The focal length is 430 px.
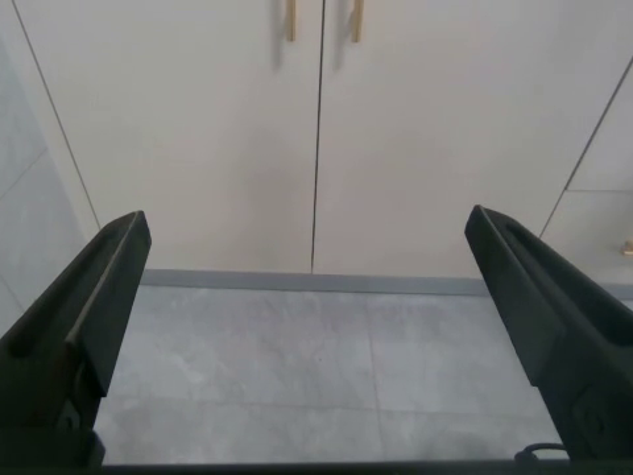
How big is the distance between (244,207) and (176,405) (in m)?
0.400

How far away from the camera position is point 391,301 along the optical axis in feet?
3.294

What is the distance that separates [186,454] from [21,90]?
0.650 m

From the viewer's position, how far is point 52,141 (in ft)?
2.180

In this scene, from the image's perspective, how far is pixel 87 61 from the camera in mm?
584

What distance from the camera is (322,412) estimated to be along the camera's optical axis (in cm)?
80.9

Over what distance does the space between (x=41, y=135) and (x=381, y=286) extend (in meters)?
0.745

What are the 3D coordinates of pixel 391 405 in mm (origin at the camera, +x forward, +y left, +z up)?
(829, -141, -322)

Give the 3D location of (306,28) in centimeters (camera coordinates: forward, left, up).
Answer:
(57.4, 1.4, 27.9)

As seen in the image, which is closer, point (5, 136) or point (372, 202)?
point (5, 136)

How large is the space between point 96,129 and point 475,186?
2.084 ft

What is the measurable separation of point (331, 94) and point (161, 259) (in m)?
0.480

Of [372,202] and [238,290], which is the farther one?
[238,290]

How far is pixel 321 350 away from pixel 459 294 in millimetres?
361

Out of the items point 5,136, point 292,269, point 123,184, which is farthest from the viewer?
point 292,269

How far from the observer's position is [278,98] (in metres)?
0.639

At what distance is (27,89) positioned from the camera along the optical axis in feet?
1.976

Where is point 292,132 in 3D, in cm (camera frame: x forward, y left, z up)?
(68.0, 4.0, 16.5)

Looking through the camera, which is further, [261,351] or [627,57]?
[261,351]

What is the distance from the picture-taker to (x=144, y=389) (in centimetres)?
81.0

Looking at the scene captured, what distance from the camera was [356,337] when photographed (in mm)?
934

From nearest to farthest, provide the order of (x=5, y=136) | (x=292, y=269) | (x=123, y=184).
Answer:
(x=5, y=136), (x=123, y=184), (x=292, y=269)

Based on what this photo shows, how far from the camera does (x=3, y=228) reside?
1.849ft
